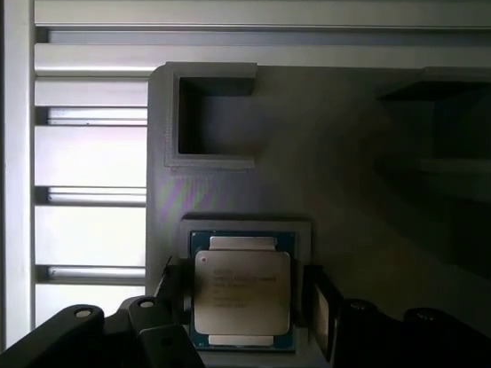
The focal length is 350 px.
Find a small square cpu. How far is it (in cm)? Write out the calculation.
Pixel: (242, 267)
Opposite edges: (241, 349), (242, 231)
Span in the image = √((242 − 241)² + (349 − 231)²) = 118 px
Real span ≈ 5.2 cm
Depth = focal length × real span / span in the image = 350 × 5.2 / 118 = 15.4 cm
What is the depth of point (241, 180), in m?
0.17
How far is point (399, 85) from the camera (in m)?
0.14
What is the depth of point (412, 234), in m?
0.17
